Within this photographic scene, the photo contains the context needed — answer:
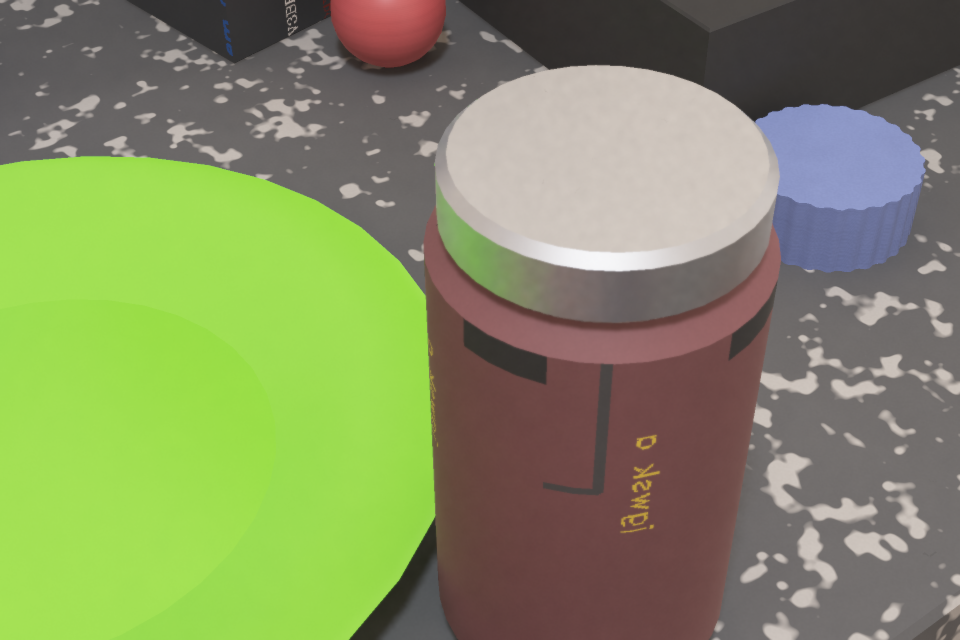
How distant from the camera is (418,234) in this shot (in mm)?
430

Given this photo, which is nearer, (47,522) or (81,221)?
(47,522)

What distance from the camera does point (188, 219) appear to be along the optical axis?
0.41 m

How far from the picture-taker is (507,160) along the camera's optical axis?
24.4cm

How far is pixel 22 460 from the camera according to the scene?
35.7 cm

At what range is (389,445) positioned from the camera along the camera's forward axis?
0.34 m

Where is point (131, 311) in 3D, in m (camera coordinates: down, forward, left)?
(-0.002, 0.398, 0.098)

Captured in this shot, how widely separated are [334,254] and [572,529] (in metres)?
0.15

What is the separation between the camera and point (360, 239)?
1.296 feet

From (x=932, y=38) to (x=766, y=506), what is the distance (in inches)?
8.18

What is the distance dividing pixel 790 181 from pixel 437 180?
19.3 centimetres

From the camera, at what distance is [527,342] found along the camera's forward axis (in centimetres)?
23.8

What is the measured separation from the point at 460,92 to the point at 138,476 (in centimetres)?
19.5

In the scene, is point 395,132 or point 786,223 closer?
point 786,223

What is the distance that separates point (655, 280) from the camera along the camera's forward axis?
22.8 centimetres

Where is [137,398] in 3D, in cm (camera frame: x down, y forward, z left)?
(2.1, 37.3, 9.0)

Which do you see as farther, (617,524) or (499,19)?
(499,19)

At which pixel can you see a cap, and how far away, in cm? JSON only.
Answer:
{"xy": [842, 186], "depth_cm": 40.8}
